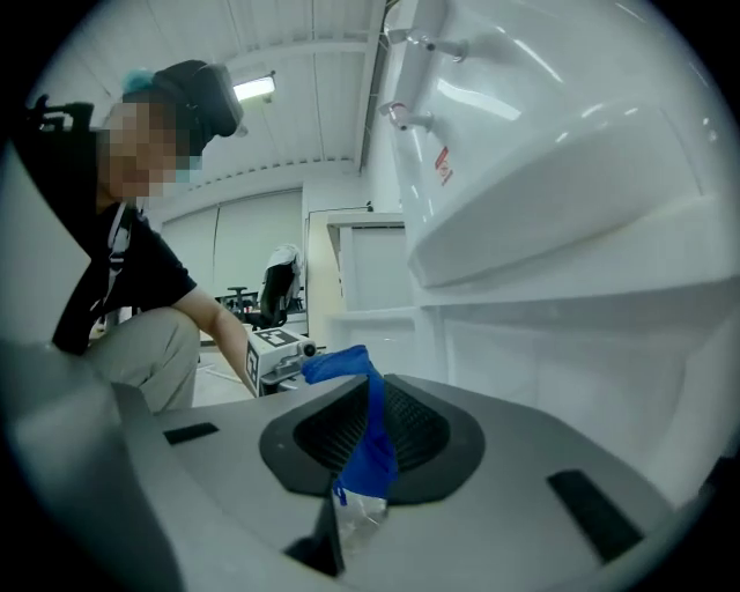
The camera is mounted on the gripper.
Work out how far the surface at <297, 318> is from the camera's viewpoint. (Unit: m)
2.183m.

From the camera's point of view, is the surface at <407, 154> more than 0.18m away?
Yes.

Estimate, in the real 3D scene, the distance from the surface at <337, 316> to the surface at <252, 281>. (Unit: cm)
234.8cm.

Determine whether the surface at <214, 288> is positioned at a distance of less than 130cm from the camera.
No.

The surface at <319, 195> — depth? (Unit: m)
2.325m.

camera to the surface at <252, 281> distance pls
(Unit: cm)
213.2cm.

